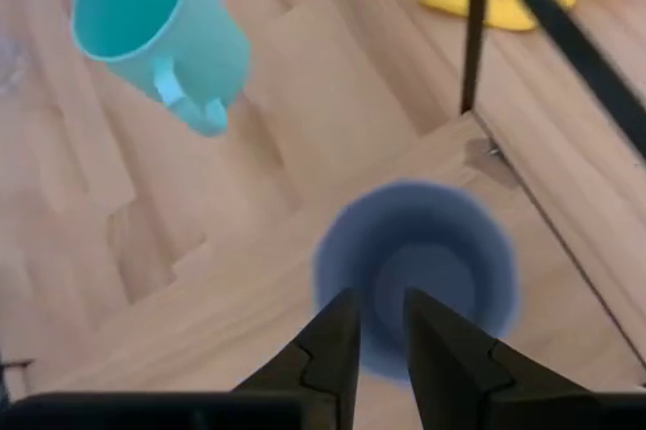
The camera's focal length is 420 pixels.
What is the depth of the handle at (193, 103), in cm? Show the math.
Real size ≈ 6.2 cm
Endpoints: (153, 68), (223, 130)
Size in the image = √((223 - 153)² + (130 - 68)²) = 94 px
Depth = focal length · real size / size in the image = 420 · 6.2 / 94 = 27.7 cm
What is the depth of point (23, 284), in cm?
40.4
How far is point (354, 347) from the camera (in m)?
0.078
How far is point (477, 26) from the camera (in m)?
0.204
